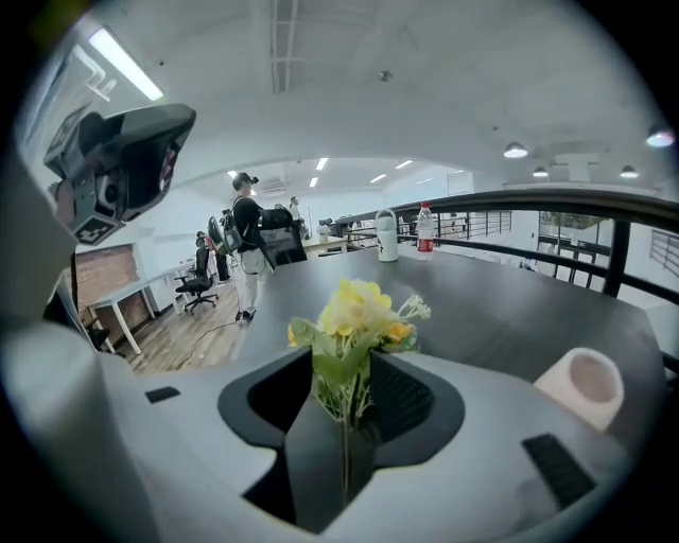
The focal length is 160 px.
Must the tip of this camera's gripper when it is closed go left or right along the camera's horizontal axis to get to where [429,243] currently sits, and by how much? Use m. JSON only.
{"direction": "right", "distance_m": 0.360}

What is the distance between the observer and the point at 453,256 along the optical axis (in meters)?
0.623

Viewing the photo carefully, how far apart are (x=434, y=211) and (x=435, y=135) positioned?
11.880ft

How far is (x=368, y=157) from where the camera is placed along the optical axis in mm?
2682

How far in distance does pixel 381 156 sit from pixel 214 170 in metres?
3.014

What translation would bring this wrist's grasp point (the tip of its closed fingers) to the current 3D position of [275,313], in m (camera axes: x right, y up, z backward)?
(-0.160, -0.060, -0.280)

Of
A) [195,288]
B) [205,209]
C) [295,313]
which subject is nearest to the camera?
[295,313]

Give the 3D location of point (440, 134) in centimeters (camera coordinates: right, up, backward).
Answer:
(229.6, 310.8, -268.7)

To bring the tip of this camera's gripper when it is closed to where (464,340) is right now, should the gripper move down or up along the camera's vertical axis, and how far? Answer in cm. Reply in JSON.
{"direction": "down", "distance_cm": 5.9}

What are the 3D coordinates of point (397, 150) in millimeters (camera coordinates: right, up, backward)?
(1130, 2389, -2697)

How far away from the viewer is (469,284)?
367 millimetres

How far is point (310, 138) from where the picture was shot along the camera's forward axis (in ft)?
7.485

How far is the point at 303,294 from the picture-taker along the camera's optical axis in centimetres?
48.1

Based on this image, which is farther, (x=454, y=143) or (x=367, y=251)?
(x=454, y=143)

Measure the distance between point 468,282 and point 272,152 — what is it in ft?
10.123

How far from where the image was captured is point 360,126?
7.781 feet

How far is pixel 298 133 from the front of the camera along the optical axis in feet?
7.208

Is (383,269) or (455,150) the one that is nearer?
(383,269)

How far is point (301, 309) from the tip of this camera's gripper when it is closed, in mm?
304

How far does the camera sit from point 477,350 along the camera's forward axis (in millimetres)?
177

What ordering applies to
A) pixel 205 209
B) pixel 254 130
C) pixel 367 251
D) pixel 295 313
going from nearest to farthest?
pixel 295 313, pixel 367 251, pixel 254 130, pixel 205 209

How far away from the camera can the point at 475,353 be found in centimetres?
17.3

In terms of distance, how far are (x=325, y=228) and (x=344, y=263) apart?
135.9 cm

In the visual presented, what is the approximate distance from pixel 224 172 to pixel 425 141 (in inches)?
159.65

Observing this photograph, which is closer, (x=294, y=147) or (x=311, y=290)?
(x=311, y=290)

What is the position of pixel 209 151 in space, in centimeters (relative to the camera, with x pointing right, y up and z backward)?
(-221.6, 199.4, -188.6)

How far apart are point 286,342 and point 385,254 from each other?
0.516 metres
